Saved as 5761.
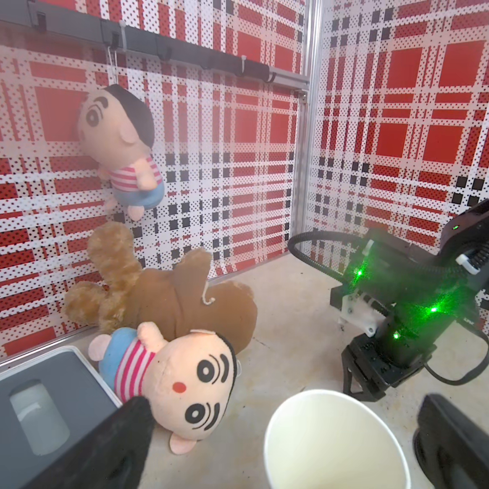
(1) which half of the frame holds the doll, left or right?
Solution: Left.
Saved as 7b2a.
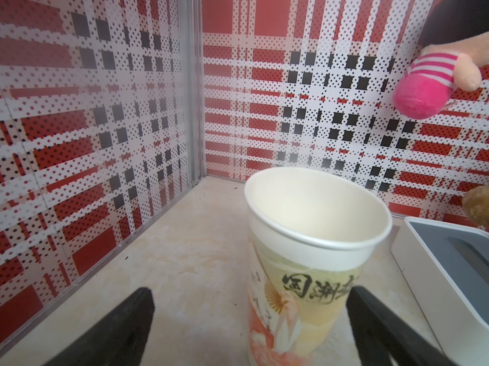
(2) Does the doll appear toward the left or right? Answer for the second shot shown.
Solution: Right.
